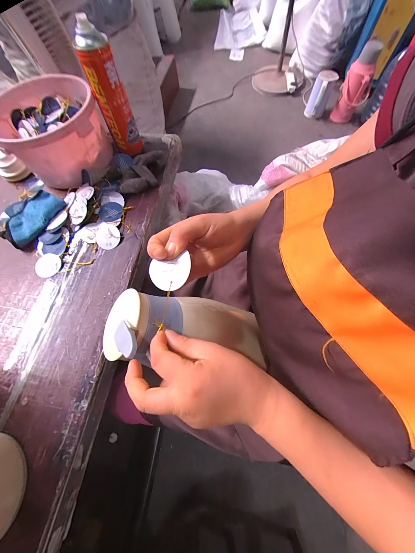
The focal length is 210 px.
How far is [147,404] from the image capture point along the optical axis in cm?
18.2

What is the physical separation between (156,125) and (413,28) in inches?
56.41

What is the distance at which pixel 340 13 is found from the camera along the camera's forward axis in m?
1.15

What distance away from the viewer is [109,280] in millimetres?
413

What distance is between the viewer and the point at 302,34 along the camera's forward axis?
123.3cm

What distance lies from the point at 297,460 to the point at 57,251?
515mm

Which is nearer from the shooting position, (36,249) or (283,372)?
(283,372)

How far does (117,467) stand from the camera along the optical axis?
0.83m

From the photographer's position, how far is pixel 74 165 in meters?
0.45

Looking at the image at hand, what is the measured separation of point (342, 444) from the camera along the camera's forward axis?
0.19 meters

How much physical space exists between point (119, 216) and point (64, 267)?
0.505 feet

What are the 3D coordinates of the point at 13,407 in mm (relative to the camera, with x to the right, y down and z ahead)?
(-308, 208, 336)

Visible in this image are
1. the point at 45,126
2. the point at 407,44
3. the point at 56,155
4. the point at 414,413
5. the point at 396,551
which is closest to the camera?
the point at 414,413

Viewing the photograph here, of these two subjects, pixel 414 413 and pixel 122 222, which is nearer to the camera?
pixel 414 413

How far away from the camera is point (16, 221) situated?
458mm

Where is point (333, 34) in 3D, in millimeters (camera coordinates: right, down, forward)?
(705, -1358, 1189)

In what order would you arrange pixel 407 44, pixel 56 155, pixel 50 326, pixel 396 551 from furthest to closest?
1. pixel 407 44
2. pixel 56 155
3. pixel 50 326
4. pixel 396 551

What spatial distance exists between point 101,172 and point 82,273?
25.2 centimetres

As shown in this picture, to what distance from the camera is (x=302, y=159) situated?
61.0 centimetres

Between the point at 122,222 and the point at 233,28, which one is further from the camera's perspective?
the point at 233,28

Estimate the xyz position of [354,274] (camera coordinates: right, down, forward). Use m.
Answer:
(0.099, -0.001, 0.141)

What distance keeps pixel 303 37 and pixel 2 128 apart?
1673 mm
